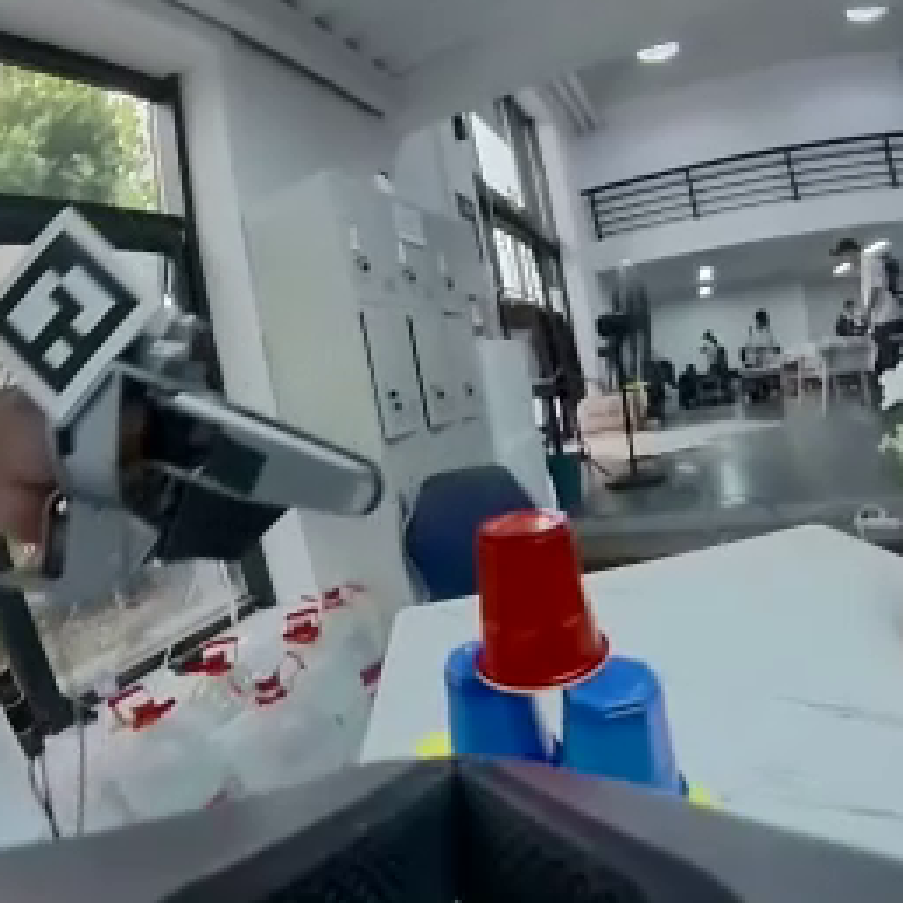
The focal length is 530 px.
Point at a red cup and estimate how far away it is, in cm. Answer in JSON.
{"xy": [544, 642], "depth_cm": 25.3}
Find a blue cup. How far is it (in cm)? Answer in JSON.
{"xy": [614, 715], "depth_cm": 23.1}
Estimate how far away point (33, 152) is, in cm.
131.4
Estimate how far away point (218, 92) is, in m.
1.622
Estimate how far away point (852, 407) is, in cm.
455.3
